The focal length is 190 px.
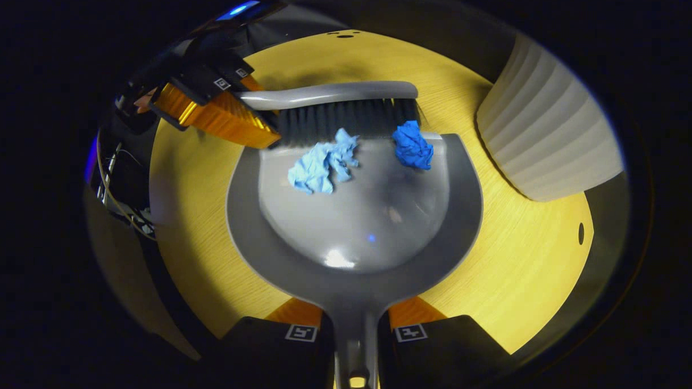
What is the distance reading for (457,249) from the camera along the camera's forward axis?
0.102 meters

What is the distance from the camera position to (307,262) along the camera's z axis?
13.7 centimetres

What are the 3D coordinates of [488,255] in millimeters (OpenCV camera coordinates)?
(139, 67, 127)

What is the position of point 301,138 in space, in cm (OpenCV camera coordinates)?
(-4.0, -5.7, 15.2)

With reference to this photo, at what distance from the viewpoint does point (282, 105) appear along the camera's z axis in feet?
0.372

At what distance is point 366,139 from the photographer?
0.161 metres

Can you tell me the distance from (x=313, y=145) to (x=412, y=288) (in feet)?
0.510

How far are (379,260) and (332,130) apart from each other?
130mm

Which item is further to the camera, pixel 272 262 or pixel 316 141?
pixel 316 141

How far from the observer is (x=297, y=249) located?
0.143m

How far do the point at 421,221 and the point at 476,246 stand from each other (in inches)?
2.65

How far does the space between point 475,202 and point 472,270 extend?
78 millimetres

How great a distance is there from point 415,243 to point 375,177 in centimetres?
7.3

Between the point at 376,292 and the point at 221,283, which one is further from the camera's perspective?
the point at 221,283

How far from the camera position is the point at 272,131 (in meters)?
0.134

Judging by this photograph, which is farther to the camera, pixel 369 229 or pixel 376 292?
pixel 369 229

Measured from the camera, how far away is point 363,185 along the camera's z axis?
155 millimetres

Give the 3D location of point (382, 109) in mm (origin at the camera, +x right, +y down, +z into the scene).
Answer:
(31, -84, 140)

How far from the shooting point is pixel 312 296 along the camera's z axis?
9.8 cm

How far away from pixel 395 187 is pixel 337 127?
78mm

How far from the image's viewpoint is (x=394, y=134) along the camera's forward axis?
14.1 cm
